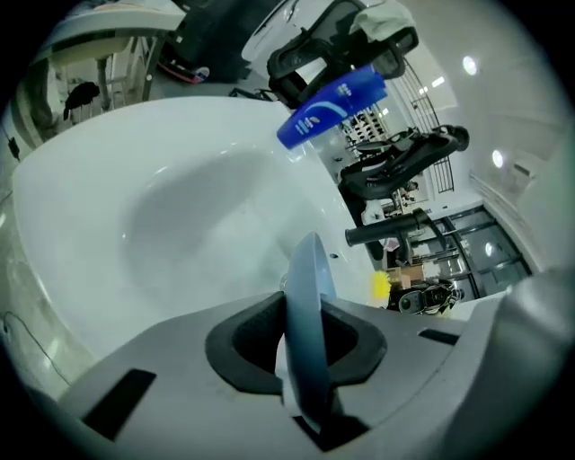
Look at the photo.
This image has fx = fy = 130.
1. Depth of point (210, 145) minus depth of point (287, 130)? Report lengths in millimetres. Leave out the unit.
-76
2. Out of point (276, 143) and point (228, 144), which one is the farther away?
point (276, 143)
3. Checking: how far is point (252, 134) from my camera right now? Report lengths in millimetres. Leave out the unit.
164
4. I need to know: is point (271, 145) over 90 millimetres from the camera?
Yep
